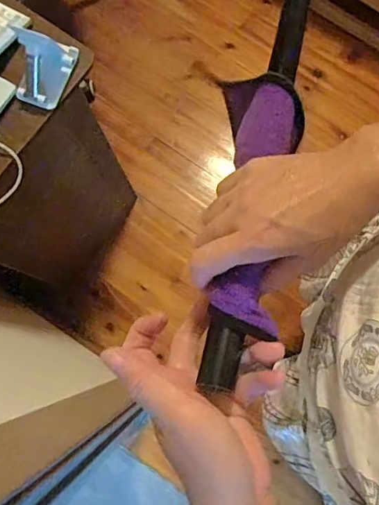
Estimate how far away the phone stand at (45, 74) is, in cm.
71.0
